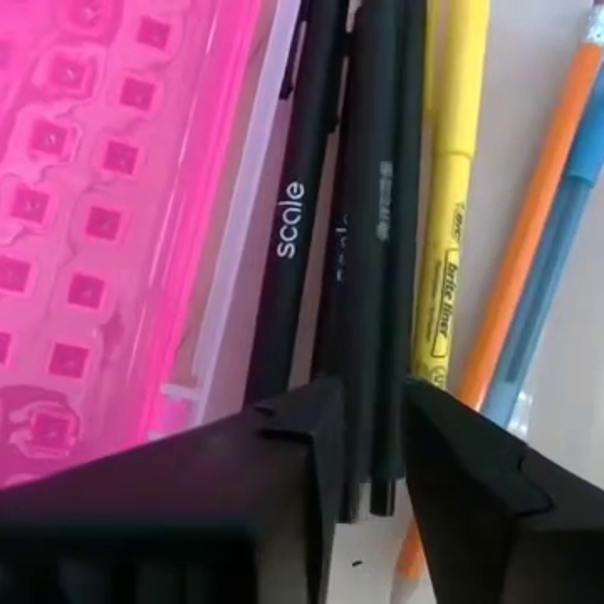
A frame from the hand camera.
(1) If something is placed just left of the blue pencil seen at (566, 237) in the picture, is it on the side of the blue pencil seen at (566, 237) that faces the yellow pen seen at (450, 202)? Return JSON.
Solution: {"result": "yes"}
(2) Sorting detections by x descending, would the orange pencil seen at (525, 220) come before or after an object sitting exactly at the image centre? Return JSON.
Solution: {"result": "before"}
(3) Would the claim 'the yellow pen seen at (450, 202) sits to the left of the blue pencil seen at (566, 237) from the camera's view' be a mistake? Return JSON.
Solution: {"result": "no"}
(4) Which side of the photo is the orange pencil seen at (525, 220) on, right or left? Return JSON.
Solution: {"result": "right"}
